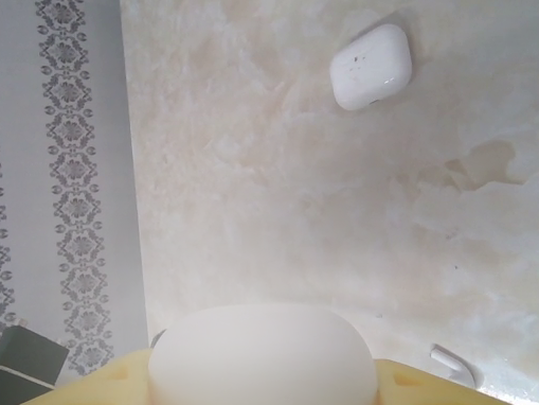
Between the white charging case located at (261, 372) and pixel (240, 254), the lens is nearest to the white charging case located at (261, 372).
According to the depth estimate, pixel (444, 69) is 26 cm from the camera.
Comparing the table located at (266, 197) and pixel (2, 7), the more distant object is pixel (2, 7).
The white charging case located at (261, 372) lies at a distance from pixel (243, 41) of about 39 cm.
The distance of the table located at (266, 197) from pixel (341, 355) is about 32 cm.
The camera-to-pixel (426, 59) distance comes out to 27 cm.
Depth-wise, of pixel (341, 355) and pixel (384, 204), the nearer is pixel (341, 355).
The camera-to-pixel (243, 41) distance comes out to 41 cm.
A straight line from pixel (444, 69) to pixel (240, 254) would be 26 cm long.
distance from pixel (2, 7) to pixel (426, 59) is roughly 61 cm
